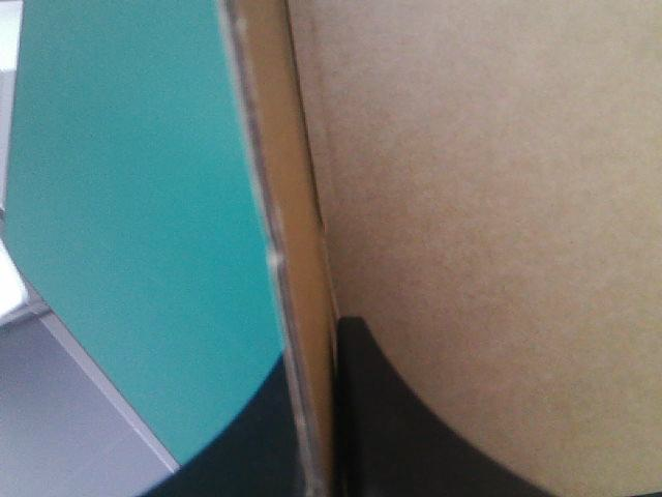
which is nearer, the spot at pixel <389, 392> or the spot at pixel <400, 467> the spot at pixel <400, 467>
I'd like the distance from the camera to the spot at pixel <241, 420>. 77 millimetres
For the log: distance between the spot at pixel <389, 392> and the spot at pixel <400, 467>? 21 millimetres
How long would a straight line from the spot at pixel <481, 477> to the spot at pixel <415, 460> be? 8 millimetres
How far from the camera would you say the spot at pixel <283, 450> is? 68 millimetres
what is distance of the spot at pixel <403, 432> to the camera 73 millimetres
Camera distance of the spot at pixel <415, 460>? 65 millimetres
